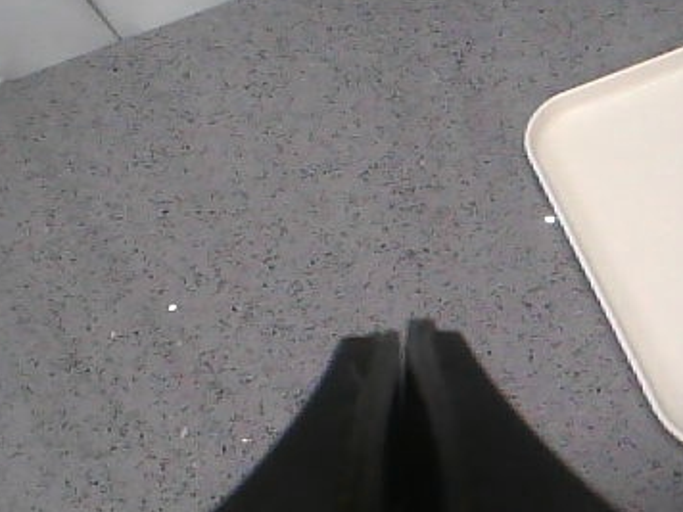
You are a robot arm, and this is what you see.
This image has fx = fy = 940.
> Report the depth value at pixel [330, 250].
0.525m
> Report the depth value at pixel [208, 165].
0.579m
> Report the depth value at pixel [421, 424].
0.099m
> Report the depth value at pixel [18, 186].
0.609m
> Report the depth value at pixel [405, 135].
0.552m
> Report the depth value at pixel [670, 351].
0.443m
